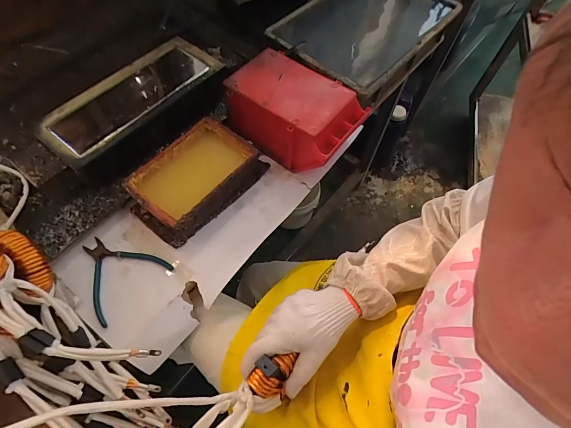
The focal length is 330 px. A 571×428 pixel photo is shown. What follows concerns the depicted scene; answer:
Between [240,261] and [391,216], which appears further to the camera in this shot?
[391,216]

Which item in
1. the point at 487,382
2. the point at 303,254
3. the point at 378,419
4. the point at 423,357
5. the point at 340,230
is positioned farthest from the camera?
the point at 340,230

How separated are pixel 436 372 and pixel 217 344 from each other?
365 millimetres

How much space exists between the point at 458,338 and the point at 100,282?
20.06 inches

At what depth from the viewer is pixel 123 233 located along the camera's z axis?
1.884ft

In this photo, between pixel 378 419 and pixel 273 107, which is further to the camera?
pixel 273 107

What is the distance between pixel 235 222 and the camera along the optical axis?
0.579 metres

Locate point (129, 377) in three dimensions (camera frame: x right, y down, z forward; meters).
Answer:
(-0.223, 0.234, 0.477)

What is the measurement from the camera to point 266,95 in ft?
1.928

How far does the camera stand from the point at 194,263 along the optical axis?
0.549 meters

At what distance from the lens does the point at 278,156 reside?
647 mm

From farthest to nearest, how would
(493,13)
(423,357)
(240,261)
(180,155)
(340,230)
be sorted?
(493,13)
(340,230)
(180,155)
(240,261)
(423,357)

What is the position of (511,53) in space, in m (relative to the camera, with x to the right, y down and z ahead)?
(1.058, -0.752, 1.568)

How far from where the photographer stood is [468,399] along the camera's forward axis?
224mm

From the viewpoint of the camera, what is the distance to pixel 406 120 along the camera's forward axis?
143.5 centimetres

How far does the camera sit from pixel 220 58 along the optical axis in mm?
697

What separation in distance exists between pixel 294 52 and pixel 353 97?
23.6 cm

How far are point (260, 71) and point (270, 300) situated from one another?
40.9 cm

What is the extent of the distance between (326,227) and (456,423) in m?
1.253

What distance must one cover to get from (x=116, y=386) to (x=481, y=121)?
6.209 feet

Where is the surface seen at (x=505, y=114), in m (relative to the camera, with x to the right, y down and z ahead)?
(1.119, -0.505, 1.699)

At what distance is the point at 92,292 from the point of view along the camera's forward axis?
52.4 cm

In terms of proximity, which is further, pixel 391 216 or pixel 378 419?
pixel 391 216
